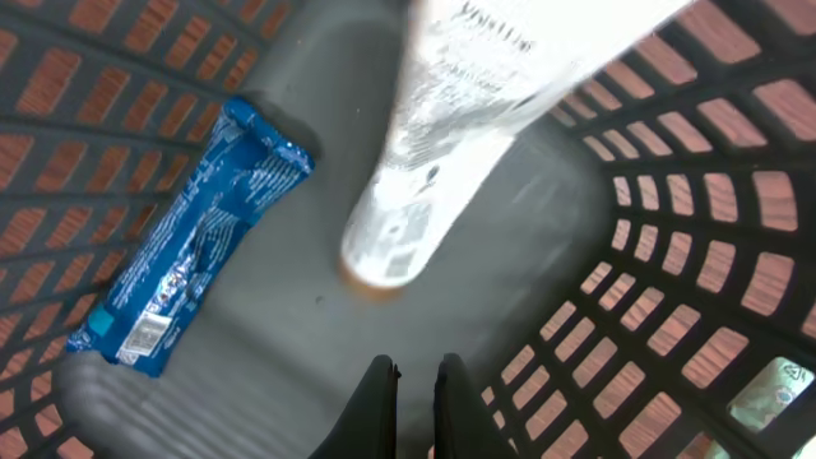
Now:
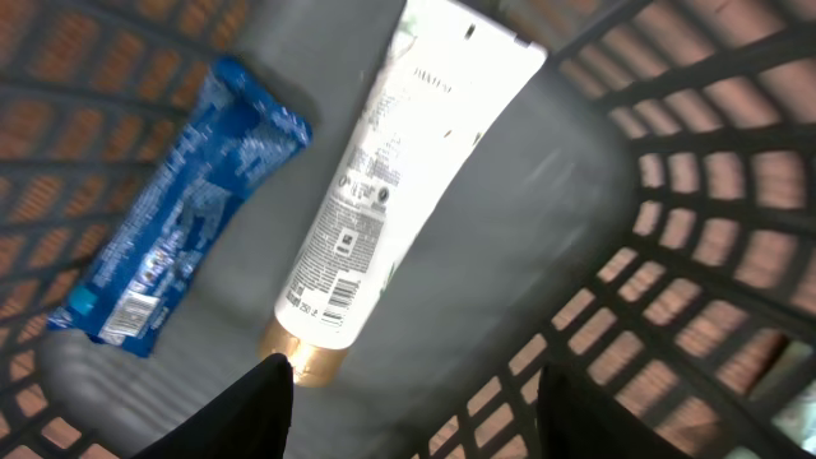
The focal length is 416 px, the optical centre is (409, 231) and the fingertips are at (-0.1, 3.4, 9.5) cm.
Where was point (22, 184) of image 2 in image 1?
[55, 213]
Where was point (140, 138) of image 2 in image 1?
[158, 171]
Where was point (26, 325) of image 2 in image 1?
[47, 347]
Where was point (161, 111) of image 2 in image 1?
[178, 147]
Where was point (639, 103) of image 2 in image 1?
[606, 132]
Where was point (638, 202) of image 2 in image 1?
[614, 219]
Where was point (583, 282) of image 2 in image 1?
[567, 295]
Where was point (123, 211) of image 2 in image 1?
[139, 238]
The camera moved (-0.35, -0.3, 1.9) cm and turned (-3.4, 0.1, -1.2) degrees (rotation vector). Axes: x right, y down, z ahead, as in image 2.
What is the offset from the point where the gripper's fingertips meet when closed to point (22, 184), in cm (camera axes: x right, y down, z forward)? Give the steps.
In image 1: (55, 213)
Lens distortion: small
Without the rotation = (55, 213) rotated by (3.4, -0.1, 1.2) degrees = (53, 181)
Parallax in x = 53 − 22 = 31 px
Pixels from centre = 53 − 409 = -356 px
Depth = (focal length × move right − pixels from centre × move ahead) / parallax = (416 × (-0.35) − (-356) × 1.9) / 31 = (-145.6 − (-676.4)) / 31 = 530.8 / 31 = 17.1 cm
Right of the camera ≈ -16.2 cm
Down from the camera ≈ -2.0 cm
Offset = (right, down, depth) − fingertips = (-16.2, -2.0, 17.1) − (-0.1, 3.4, 9.5) = (-16.1, -5.4, 7.6) cm
Would the fingertips close on that exact spot? no
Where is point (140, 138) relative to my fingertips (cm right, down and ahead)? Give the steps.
In image 1: (158, 171)
Lens distortion: small
Without the rotation = (158, 171) rotated by (3.4, -0.1, 1.2) degrees = (156, 140)
Parallax in x = 156 − 140 = 16 px
Pixels from centre = 156 − 409 = -253 px
Depth = (focal length × move right − pixels from centre × move ahead) / parallax = (416 × (-0.35) − (-253) × 1.9) / 16 = (-145.6 − (-480.7)) / 16 = 335.1 / 16 = 20.9 cm
Right of the camera ≈ -13.7 cm
Down from the camera ≈ -4.7 cm
Offset = (right, down, depth) − fingertips = (-13.7, -4.7, 20.9) − (-0.1, 3.4, 9.5) = (-13.6, -8.1, 11.4) cm
Would the fingertips close on that exact spot? no
